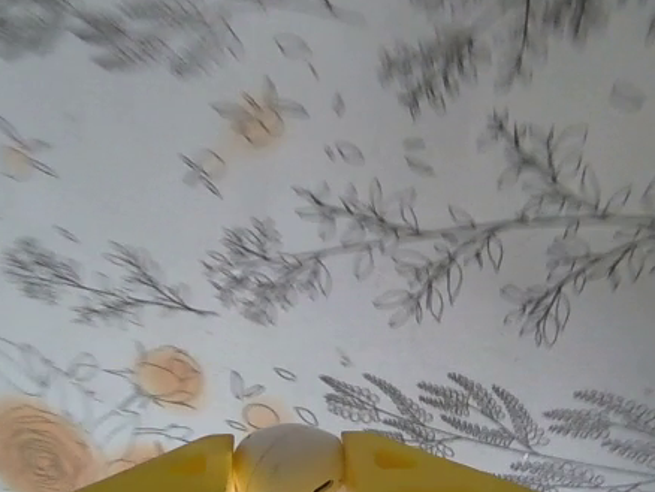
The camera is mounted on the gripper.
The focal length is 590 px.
**In terms of distance from the camera, does the small white earbud located at x=286, y=468 exceed the spot at pixel x=471, y=106?**
Nope.

**Which lies at a shorter distance from the camera: the spot at pixel x=0, y=36 or the spot at pixel x=114, y=450? Use a full sentence.**
Checking the spot at pixel x=0, y=36 against the spot at pixel x=114, y=450, the one with less depth is the spot at pixel x=0, y=36.

**Range to the spot at pixel x=118, y=50? Use a full sentence.**
The spot at pixel x=118, y=50 lies at roughly 12.2 cm from the camera.

**Please tell me whether the spot at pixel x=528, y=14 or the spot at pixel x=355, y=361 is farther from the camera. Use a full sentence.**
Comparing the spot at pixel x=528, y=14 with the spot at pixel x=355, y=361, the object at greater depth is the spot at pixel x=355, y=361.

**does the spot at pixel x=97, y=338 exceed 40 cm in distance from the camera**
Nope.

**Straight-line distance, the spot at pixel x=471, y=106 to the small white earbud located at x=286, y=468? Use a full sentence.**
The spot at pixel x=471, y=106 and the small white earbud located at x=286, y=468 are 7.2 cm apart.

